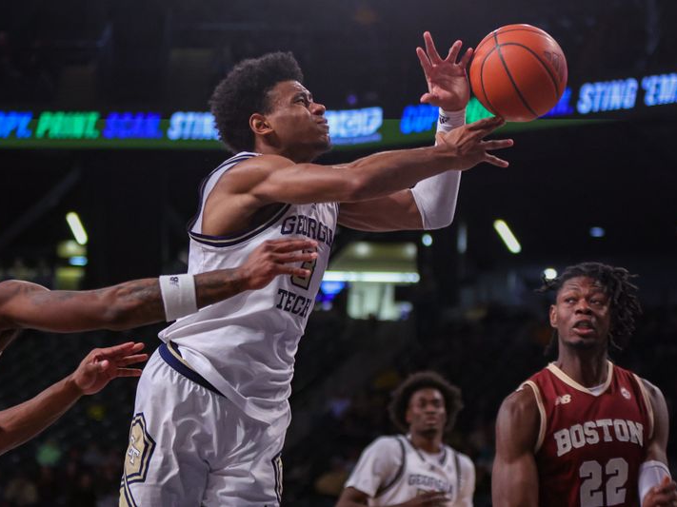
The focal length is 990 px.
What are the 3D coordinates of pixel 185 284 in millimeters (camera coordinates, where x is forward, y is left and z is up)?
(3091, 477, -98)

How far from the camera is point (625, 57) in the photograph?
1431 cm

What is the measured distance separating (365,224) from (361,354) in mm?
13081

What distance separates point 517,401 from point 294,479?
840 centimetres

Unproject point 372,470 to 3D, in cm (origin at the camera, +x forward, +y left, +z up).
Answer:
(618, -21, -135)

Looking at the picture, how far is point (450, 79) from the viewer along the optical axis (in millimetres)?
3802

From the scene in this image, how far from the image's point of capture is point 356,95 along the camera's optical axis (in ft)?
51.2

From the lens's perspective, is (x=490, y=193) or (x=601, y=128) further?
(x=490, y=193)

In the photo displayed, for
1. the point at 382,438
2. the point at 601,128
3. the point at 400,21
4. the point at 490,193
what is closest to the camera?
the point at 382,438

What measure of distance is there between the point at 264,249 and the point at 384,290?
73.6 ft

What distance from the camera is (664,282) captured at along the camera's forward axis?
82.6 ft

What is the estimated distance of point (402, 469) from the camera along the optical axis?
6277 mm

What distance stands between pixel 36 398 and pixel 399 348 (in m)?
13.6

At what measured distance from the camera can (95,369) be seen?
151 inches

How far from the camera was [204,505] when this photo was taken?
11.1ft

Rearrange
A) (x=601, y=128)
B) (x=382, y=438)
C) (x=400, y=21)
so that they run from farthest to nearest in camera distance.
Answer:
(x=400, y=21) > (x=601, y=128) > (x=382, y=438)

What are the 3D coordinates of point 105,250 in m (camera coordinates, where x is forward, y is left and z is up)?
(17.71, 4.16, 0.05)

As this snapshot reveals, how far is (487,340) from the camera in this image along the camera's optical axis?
1549 cm

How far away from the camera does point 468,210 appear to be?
22324mm

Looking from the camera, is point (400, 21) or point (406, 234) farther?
point (406, 234)

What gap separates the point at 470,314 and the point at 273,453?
19.1 m

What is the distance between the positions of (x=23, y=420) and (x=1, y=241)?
15960 millimetres
